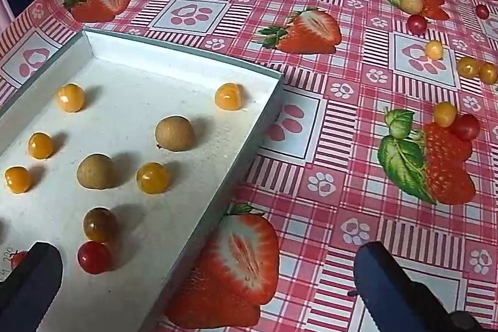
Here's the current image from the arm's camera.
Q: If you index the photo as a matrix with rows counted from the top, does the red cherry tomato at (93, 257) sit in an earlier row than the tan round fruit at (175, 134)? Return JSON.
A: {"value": "no"}
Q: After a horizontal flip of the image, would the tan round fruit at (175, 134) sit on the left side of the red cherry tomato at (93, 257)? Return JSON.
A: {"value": "yes"}
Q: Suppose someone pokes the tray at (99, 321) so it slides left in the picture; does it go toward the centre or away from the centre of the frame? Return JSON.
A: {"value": "away from the centre"}
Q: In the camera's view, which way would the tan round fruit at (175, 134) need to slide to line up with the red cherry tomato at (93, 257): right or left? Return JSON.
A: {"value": "left"}
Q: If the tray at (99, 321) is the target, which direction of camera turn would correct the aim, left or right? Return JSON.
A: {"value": "left"}
